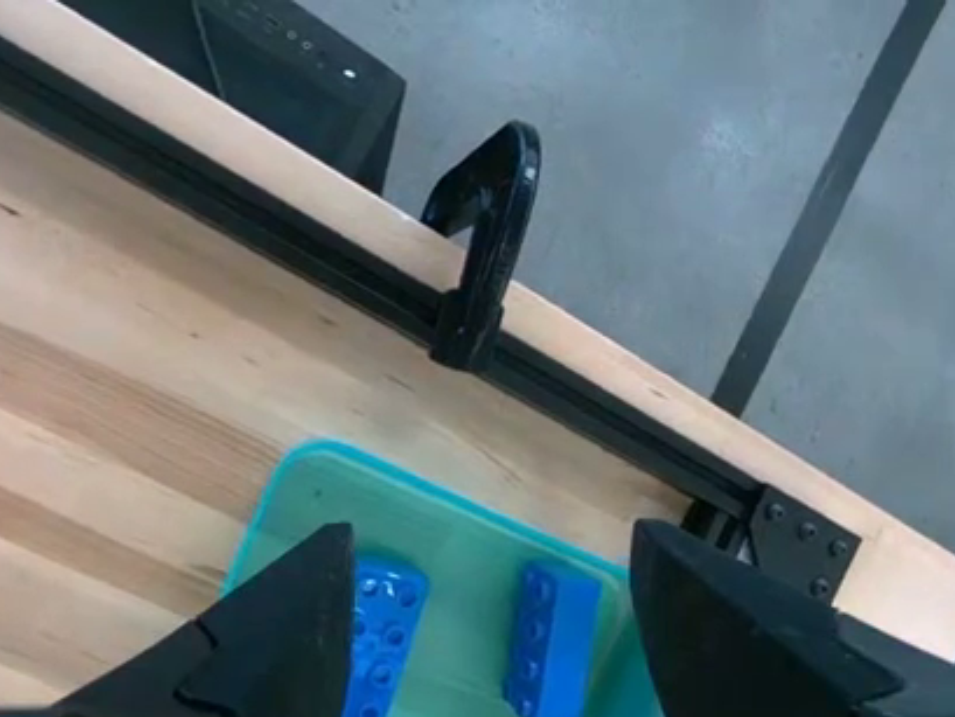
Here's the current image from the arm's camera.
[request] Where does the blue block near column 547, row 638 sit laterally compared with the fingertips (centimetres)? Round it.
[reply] Right by 4 centimetres
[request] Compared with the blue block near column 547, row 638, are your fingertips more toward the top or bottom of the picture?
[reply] Top
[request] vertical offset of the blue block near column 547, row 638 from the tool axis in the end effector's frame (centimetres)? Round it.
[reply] Down by 14 centimetres
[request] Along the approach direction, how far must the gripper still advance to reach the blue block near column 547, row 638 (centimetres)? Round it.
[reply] 17 centimetres
